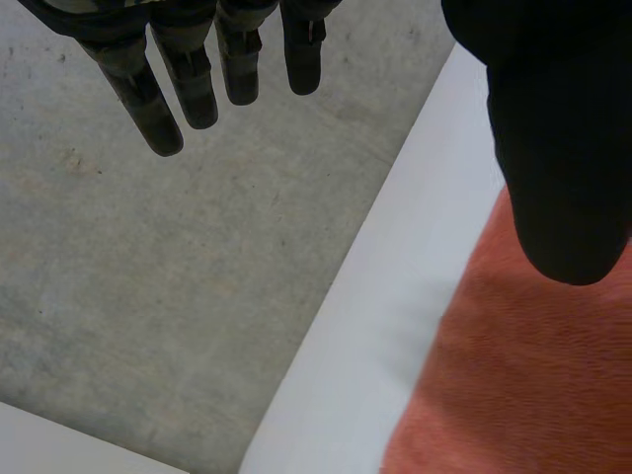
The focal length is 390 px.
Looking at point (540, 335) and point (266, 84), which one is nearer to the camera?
point (540, 335)

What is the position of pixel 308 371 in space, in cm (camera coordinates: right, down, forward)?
(-1.1, 18.1, 53.2)

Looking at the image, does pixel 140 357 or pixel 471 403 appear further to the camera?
pixel 140 357

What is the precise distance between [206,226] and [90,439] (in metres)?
0.328

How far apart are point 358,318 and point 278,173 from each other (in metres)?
0.256

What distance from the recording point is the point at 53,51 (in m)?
0.523

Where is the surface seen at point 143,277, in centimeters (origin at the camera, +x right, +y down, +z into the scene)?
(-24.7, 5.4, 55.1)

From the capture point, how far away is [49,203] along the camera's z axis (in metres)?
0.521

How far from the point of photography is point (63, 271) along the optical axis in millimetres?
526

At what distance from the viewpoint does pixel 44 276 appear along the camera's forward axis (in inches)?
20.48

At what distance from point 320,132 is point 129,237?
1.068 feet

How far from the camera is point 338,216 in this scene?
62.3cm

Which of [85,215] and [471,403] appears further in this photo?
[85,215]

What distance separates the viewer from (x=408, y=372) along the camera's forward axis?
1.158 ft

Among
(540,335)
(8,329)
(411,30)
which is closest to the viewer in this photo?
(540,335)

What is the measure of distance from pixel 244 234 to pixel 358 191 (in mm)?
197

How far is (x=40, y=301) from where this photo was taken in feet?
1.703

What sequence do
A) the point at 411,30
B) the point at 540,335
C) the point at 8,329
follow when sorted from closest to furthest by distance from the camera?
1. the point at 540,335
2. the point at 8,329
3. the point at 411,30

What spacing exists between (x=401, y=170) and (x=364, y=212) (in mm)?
89

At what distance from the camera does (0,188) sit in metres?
0.507

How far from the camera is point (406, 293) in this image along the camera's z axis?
0.423m

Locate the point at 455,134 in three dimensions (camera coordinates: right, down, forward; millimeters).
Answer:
(181, -138, 503)

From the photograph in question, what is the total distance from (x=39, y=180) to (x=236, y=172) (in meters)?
0.262
